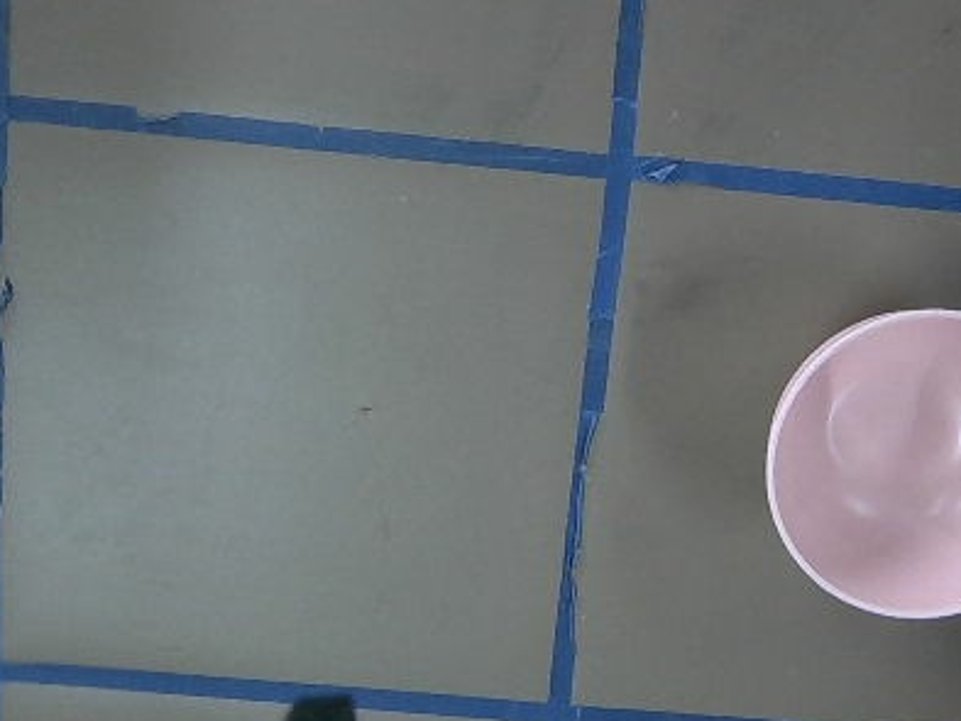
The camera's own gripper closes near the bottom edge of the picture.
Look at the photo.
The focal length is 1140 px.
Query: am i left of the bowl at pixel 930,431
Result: Yes.
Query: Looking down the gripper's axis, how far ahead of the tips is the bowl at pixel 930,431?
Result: 313 millimetres.
